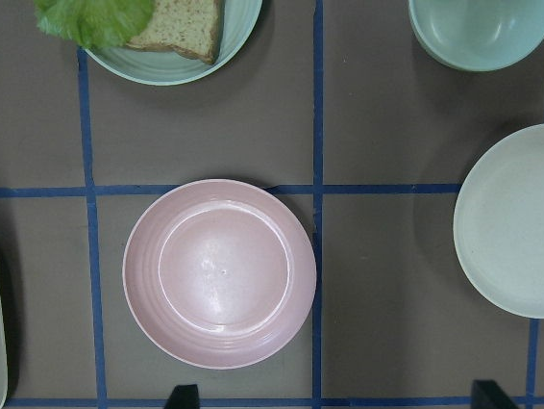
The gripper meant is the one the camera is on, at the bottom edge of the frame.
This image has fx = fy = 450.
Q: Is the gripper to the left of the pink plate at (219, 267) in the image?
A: no
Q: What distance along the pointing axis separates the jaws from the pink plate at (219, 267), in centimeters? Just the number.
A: 33
